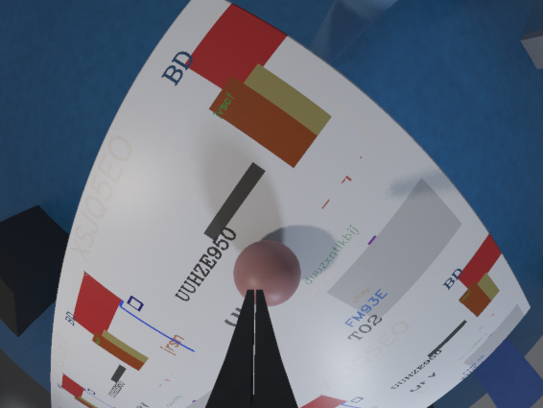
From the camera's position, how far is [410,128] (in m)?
1.018

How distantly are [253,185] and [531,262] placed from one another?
100.79 inches

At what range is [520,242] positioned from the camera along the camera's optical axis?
4.043 ft

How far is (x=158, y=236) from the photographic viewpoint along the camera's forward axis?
8.08 inches

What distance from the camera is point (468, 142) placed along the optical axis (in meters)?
1.033

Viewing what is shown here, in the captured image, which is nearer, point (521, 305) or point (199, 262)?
point (199, 262)

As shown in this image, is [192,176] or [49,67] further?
[49,67]

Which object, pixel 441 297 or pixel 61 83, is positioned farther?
pixel 61 83

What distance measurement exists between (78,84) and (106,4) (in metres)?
0.452

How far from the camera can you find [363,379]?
0.891ft

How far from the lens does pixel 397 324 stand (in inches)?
9.48

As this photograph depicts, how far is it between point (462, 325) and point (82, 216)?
48.0cm

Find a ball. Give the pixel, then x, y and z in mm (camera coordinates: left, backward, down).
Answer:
(268, 271), at (2, -163, 44)

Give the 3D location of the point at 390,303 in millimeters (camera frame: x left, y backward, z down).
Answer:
(-125, -231, 105)

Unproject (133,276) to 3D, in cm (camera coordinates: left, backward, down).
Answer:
(13.5, -21.8, 7.4)

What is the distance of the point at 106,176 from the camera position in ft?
0.619

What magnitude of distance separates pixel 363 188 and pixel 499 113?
155.7 cm

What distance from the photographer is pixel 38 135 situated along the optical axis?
0.983 m
